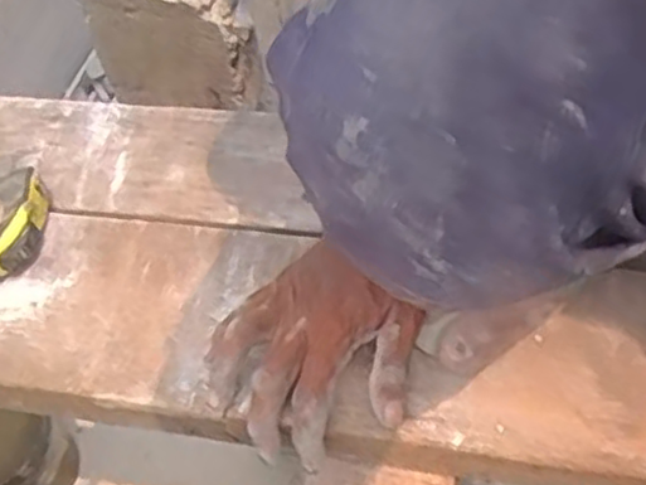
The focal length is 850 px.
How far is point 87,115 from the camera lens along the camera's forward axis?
2.418 feet

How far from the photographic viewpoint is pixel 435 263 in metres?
0.245

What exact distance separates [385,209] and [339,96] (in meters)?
0.034

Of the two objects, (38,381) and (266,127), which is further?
(266,127)

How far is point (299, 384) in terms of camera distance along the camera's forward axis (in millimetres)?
572

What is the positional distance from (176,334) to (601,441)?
0.298 m

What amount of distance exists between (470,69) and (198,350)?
17.28 inches

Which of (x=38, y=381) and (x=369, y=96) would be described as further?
(x=38, y=381)

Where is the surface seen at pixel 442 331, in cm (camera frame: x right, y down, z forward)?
(8.3, 6.0, 59.6)

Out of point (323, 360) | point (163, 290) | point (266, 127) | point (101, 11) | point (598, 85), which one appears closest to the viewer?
point (598, 85)

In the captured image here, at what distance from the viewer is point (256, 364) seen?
22.91 inches

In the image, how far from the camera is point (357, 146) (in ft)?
0.757

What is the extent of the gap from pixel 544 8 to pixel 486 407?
421 mm

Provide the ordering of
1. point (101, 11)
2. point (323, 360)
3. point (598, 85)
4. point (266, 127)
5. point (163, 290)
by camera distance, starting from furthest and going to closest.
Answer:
1. point (101, 11)
2. point (266, 127)
3. point (163, 290)
4. point (323, 360)
5. point (598, 85)

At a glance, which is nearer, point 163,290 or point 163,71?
point 163,290

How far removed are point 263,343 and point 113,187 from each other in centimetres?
21.0

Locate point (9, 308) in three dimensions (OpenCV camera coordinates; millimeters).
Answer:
(-238, 49, 647)

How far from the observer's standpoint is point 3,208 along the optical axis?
25.07 inches

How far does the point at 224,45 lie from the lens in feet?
3.390

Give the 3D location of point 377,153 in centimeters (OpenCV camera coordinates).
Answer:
(1.5, -2.4, 22.8)

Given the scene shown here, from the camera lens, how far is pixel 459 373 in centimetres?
58.4

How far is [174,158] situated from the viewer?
2.329ft

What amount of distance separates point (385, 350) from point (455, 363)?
2.00 inches
